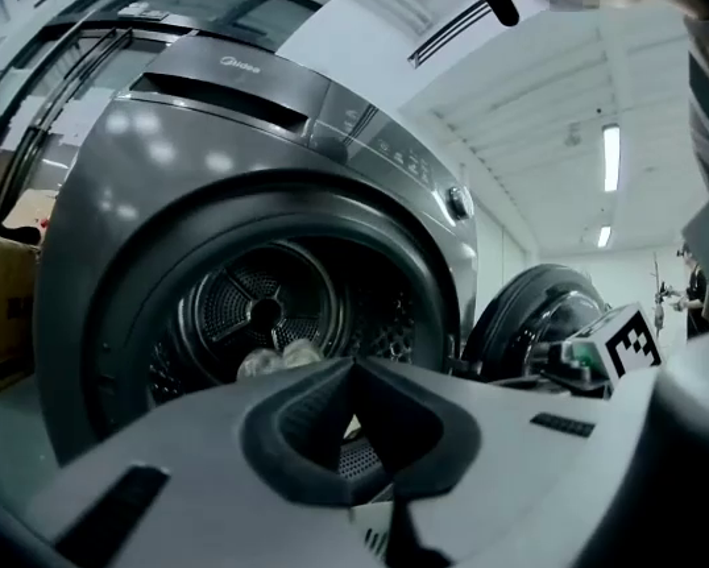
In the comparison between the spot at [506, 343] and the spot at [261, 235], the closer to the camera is the spot at [261, 235].
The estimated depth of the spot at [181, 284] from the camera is 0.128 metres.
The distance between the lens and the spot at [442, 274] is 0.294 metres.
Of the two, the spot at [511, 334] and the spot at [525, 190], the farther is the spot at [525, 190].
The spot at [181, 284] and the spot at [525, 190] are 3.878 metres apart.
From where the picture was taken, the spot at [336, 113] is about 0.173 metres away.
